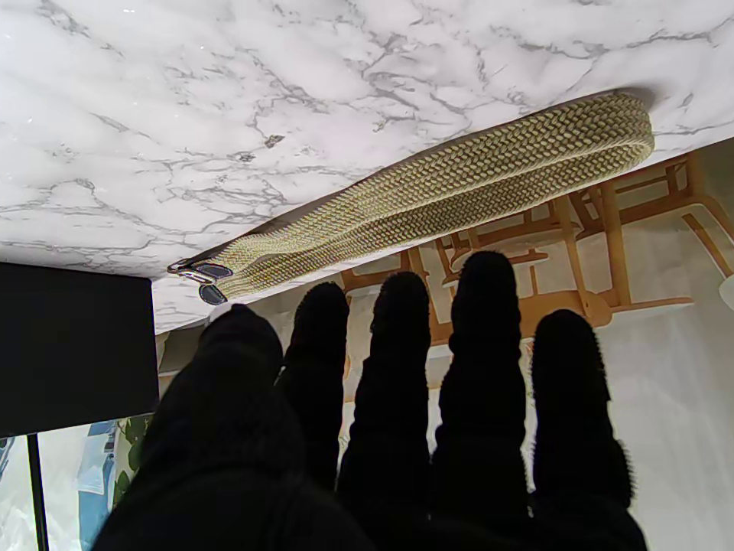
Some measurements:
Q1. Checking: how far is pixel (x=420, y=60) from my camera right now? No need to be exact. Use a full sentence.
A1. The camera is separated from pixel (x=420, y=60) by 8 inches.

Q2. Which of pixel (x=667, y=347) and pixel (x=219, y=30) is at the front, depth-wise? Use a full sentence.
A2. Between pixel (x=667, y=347) and pixel (x=219, y=30), the lens is nearest to pixel (x=219, y=30).

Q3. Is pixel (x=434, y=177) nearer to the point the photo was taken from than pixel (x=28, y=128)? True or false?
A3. False.

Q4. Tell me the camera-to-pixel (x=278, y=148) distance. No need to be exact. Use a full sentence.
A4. The estimated depth of pixel (x=278, y=148) from the camera is 10 inches.

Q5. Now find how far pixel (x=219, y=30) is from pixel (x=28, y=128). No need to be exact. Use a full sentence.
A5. The distance separating pixel (x=28, y=128) and pixel (x=219, y=30) is roughly 5 inches.

